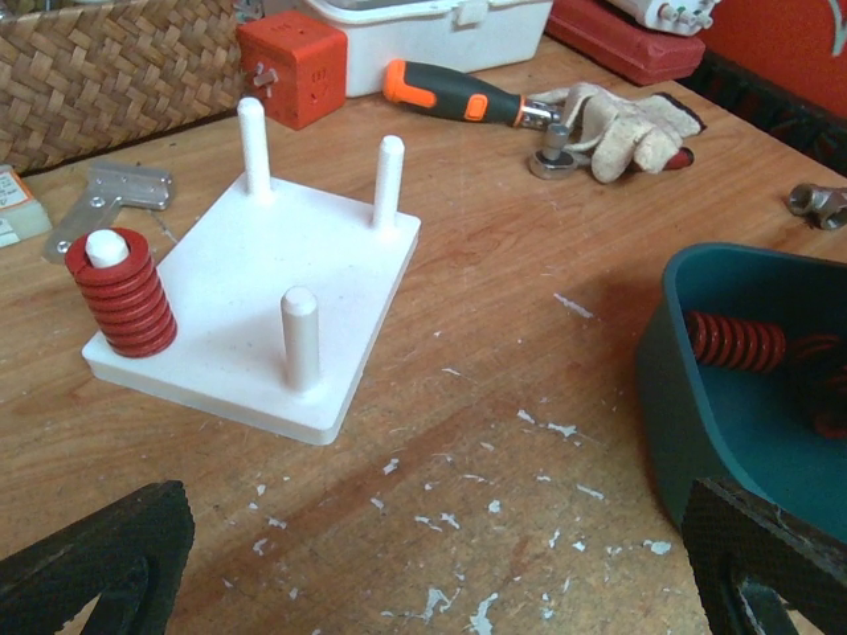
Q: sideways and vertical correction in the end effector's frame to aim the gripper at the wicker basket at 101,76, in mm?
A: The alignment correction needed for the wicker basket at 101,76 in gripper coordinates is 202 mm to the left and 74 mm up.
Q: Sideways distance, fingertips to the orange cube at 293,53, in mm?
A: Best guess: 101 mm to the left.
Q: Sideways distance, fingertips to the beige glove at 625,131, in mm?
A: Best guess: 145 mm to the right.
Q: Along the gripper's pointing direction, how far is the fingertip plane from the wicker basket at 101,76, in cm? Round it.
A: 27 cm along the approach axis.
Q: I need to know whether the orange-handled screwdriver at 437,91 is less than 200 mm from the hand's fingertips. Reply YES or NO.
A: NO.
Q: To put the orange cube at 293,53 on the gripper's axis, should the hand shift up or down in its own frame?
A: To aim directly at the orange cube at 293,53, the end effector must shift, in its own frame, up.
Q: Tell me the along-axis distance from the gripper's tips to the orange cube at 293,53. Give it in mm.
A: I'd say 327 mm.
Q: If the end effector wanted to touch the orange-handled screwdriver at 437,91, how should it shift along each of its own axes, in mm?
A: Shift 1 mm to the left, 61 mm up and 389 mm forward.
